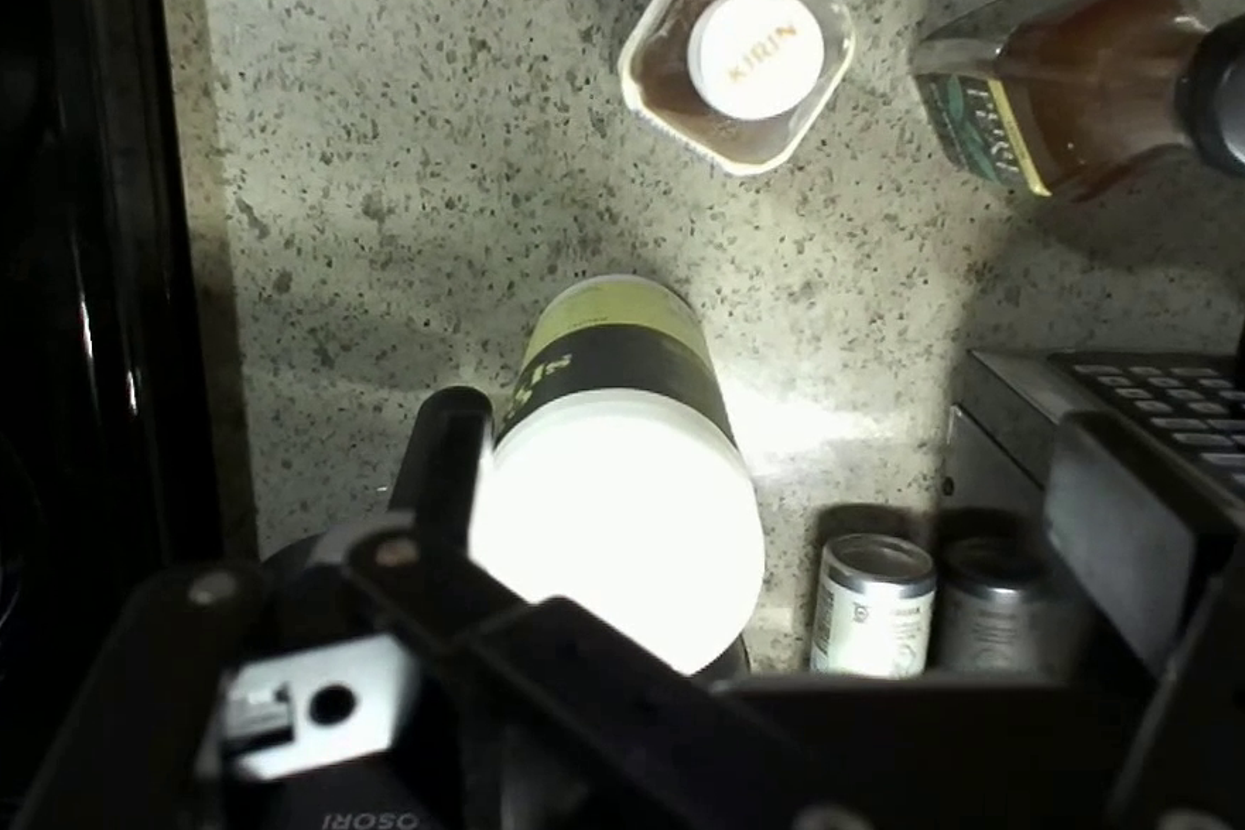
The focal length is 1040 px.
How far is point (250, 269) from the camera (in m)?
0.486
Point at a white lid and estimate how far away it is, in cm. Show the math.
Location: (756, 36)
Endpoints: (707, 102), (805, 4)
Size in pixels = √((805 − 707)² + (102 − 4)²) = 139 px
Real size ≈ 3.2 cm
Distance from the camera = focal length × real size / size in pixels = 1040 × 3.2 / 139 = 23.9 cm
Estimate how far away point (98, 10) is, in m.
0.410
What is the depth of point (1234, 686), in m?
0.088
